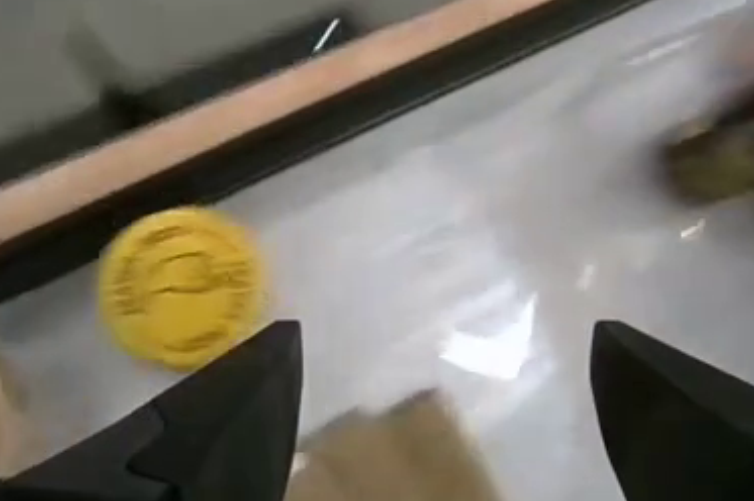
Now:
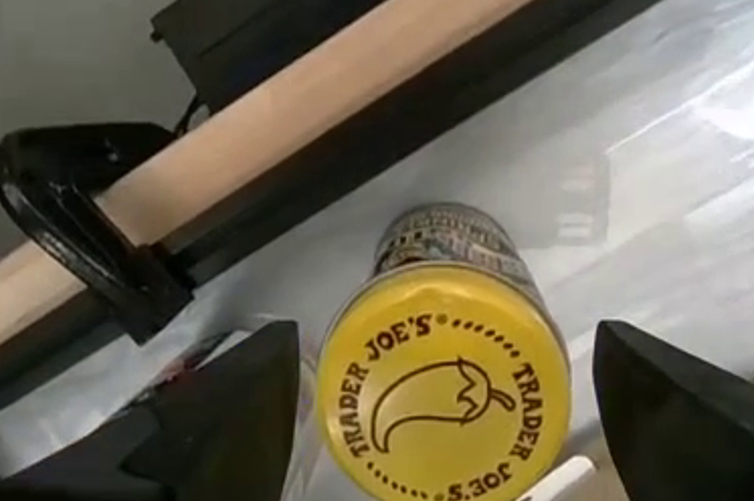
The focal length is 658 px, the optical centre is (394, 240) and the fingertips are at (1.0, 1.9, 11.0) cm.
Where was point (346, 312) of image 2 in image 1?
[117, 237]
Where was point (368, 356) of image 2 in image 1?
[135, 251]
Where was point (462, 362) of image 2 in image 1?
[199, 253]
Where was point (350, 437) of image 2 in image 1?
[120, 303]
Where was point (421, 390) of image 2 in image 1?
[170, 273]
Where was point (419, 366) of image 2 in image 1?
[171, 256]
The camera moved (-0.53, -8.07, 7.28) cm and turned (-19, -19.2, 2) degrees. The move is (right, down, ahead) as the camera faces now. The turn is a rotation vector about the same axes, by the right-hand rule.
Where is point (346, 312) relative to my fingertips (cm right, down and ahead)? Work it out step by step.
Same point in image 1: (117, 237)
Lens distortion: small
With the camera's turn undone = (117, 237) rotated by (19, 19.2, -2) degrees = (342, 23)
Parallax in y = 23 - 312 = -289 px
Pixels from centre = 23 - 240 = -217 px
Depth = (focal length * move down - pixels from centre * move ahead) / parallax = (658 * (-8.07) - (-217) * 7.28) / (-289) = (-5310.06 - (-1579.76)) / (-289) = -3730.3 / (-289) = 12.9 cm
Right of the camera = (x - centre x) * depth / focal length = (346 - 394) * 12.9 / 658 = -0.9 cm
Down from the camera = (y - centre y) * depth / focal length = (312 - 240) * 12.9 / 658 = 1.4 cm
Offset = (right, down, depth) - fingertips = (-0.9, 1.4, 12.9) - (1.0, 1.9, 11.0) = (-1.9, -0.5, 1.9) cm
Between the fingers? no
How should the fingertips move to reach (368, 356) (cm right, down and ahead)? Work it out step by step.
Same point in image 1: (135, 251)
Lens distortion: small
With the camera's turn undone = (135, 251) rotated by (19, 19.2, -2) degrees = (360, 36)
Parallax in y = 36 - 356 = -320 px
Pixels from centre = 36 - 240 = -204 px
Depth = (focal length * move down - pixels from centre * move ahead) / parallax = (658 * (-8.07) - (-204) * 7.28) / (-320) = (-5310.06 - (-1485.12)) / (-320) = -3824.94 / (-320) = 12.0 cm
Right of the camera = (x - centre x) * depth / focal length = (368 - 394) * 12.0 / 658 = -0.5 cm
Down from the camera = (y - centre y) * depth / focal length = (356 - 240) * 12.0 / 658 = 2.1 cm
Offset = (right, down, depth) - fingertips = (-0.5, 2.1, 12.0) - (1.0, 1.9, 11.0) = (-1.5, 0.2, 1.0) cm
Between the fingers? maybe
